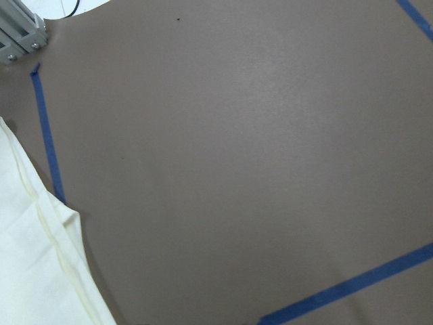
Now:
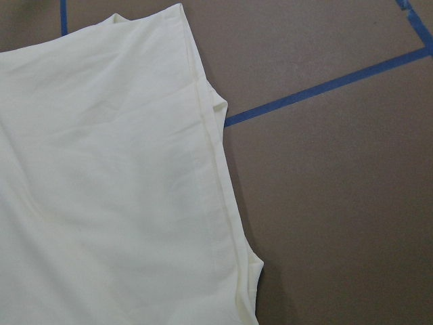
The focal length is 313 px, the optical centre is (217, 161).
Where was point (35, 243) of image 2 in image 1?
out of view
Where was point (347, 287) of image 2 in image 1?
out of view
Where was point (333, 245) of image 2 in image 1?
out of view
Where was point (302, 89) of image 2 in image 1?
[410, 249]
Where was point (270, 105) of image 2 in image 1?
[371, 274]
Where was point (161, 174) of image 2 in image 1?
out of view
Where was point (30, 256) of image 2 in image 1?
out of view
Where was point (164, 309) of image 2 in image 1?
out of view
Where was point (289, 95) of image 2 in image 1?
[394, 258]
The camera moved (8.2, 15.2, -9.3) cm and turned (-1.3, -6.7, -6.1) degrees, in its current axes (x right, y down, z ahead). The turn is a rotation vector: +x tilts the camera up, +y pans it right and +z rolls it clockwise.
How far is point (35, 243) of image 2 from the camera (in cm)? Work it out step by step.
Match in image 1: out of view, so can't triangulate
Depth by eye: about 32.8 cm
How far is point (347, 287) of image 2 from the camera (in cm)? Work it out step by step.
Match in image 1: out of view, so can't triangulate
Depth by eye: about 24.8 cm
